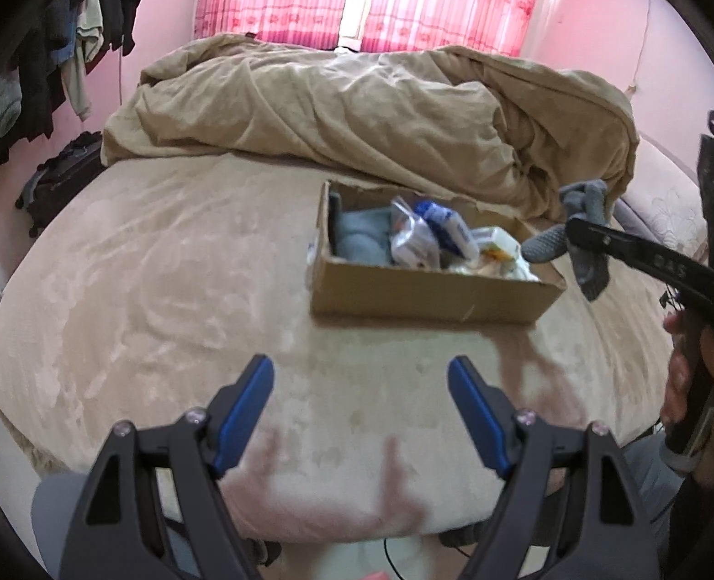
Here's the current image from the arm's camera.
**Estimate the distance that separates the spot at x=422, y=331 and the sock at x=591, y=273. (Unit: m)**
I get 0.154 metres.

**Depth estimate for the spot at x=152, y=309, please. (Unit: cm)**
Looks like 20.8 centimetres.

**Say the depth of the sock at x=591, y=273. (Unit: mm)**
142 millimetres from the camera.

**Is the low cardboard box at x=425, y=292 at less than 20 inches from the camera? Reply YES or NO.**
YES

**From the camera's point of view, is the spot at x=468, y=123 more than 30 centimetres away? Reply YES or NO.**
YES

